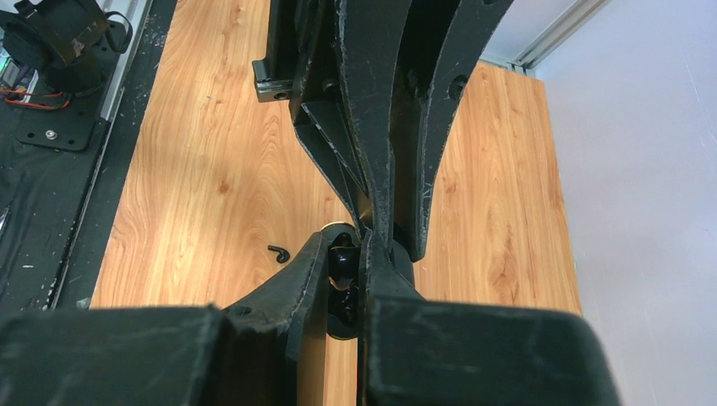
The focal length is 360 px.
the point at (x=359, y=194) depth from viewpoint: 0.16 m
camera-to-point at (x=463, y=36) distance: 0.11 m
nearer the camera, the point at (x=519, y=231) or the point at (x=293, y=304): The point at (x=293, y=304)
